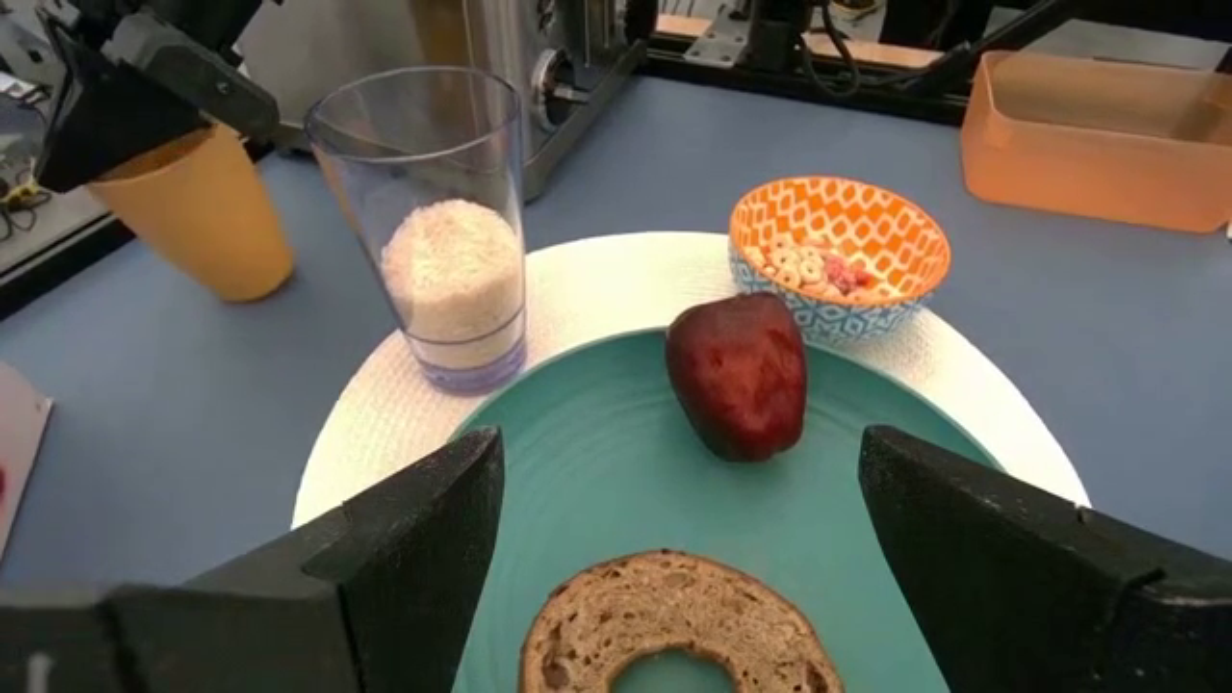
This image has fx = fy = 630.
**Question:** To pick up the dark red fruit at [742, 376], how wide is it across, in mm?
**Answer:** 58 millimeters

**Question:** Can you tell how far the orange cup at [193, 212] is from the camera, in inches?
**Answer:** 12.6 inches

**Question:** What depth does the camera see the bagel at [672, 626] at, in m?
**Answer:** 0.225 meters

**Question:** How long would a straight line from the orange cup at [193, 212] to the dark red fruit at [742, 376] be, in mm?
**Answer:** 292 millimeters

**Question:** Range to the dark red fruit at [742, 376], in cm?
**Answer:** 26.2 centimeters

